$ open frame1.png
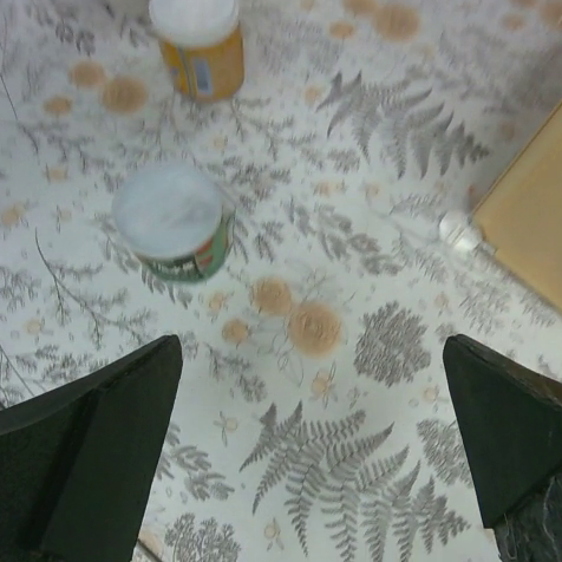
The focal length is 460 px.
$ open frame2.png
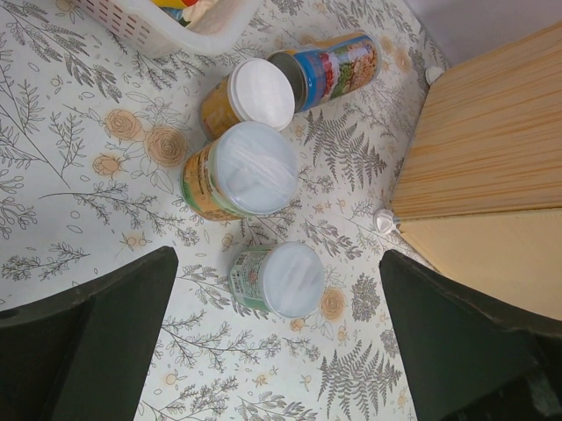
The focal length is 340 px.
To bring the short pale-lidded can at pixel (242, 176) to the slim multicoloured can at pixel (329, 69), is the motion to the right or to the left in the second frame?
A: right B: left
A
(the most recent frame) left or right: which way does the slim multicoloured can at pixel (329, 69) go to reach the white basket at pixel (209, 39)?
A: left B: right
A
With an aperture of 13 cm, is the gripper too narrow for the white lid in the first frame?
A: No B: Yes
A
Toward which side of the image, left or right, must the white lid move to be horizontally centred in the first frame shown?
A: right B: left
A
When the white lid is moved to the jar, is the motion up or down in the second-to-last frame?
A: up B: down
A
